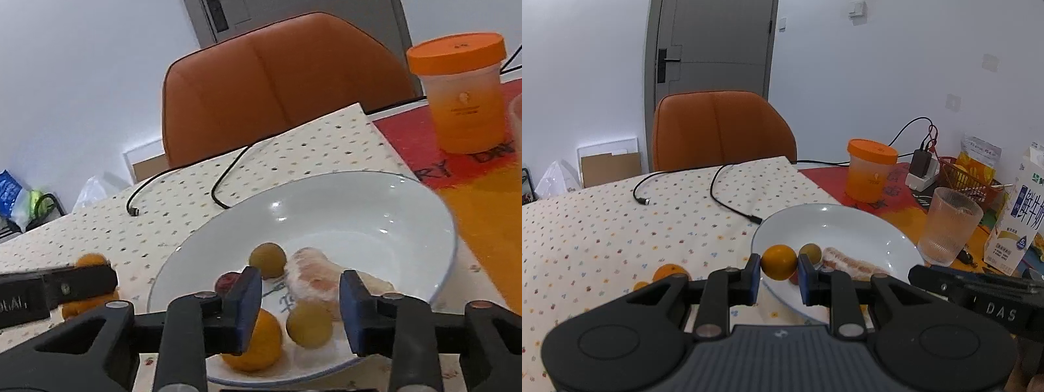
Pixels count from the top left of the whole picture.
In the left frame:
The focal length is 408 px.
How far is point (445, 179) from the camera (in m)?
0.36
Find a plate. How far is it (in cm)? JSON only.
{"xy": [397, 202], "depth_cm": 28.9}
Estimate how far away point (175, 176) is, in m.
0.58
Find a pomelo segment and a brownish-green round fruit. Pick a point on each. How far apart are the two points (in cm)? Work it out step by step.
Pomelo segment: pixel (315, 281), depth ≈ 24.4 cm
Brownish-green round fruit: pixel (310, 325), depth ≈ 20.6 cm
Gap across the image ≈ 1.5 cm
Depth gap = 24.4 - 20.6 = 3.8 cm
Straight-line distance = √(gap across the image² + depth gap²) = √(1.5² + 3.8²) = 4.1 cm
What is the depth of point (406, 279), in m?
0.24
